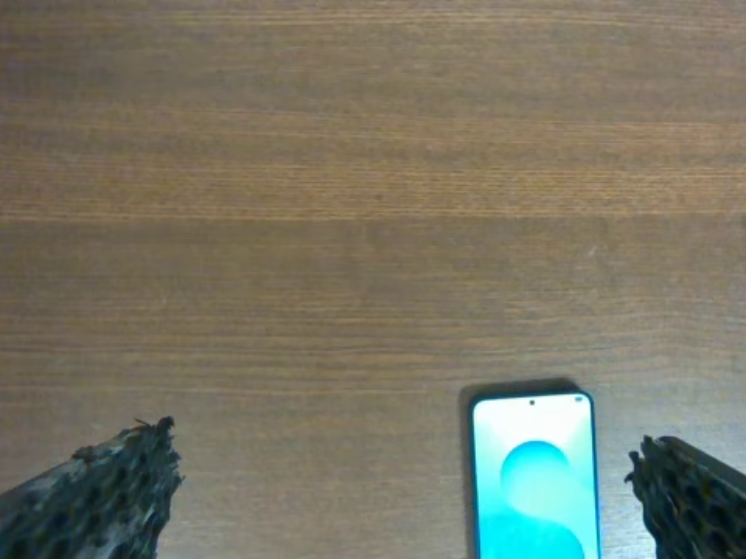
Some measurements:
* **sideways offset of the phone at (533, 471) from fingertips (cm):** 7.1 to the right
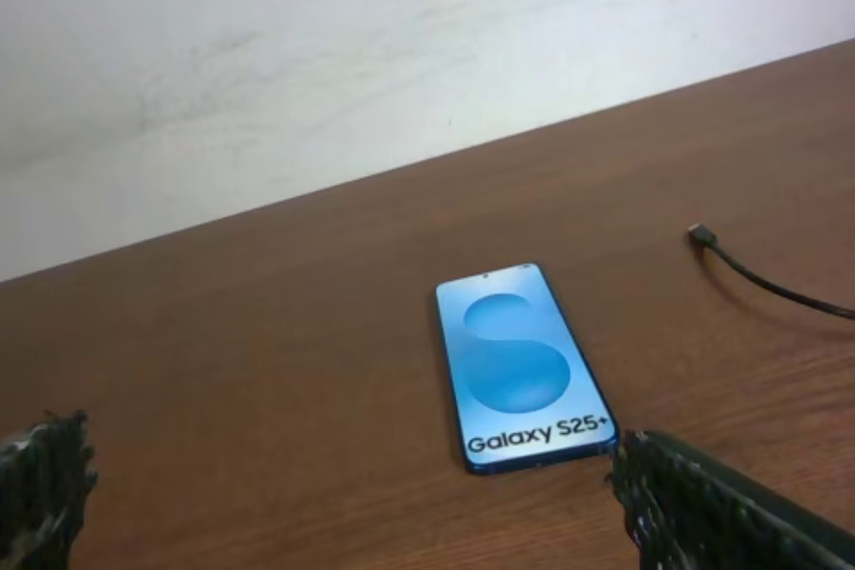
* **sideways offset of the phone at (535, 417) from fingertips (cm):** 8.7 to the right
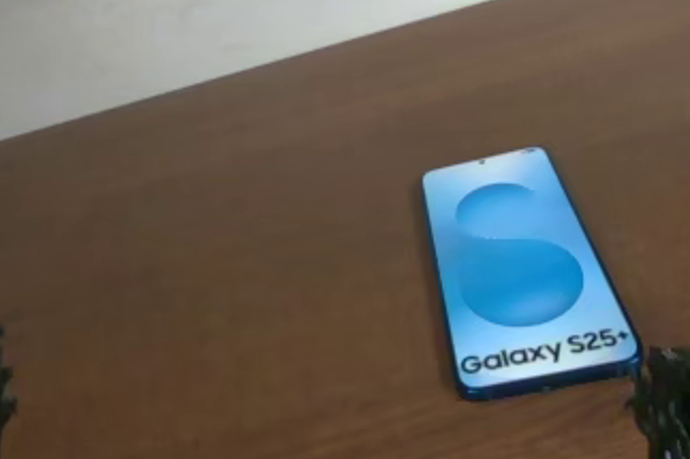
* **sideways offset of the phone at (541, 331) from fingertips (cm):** 8.7 to the right
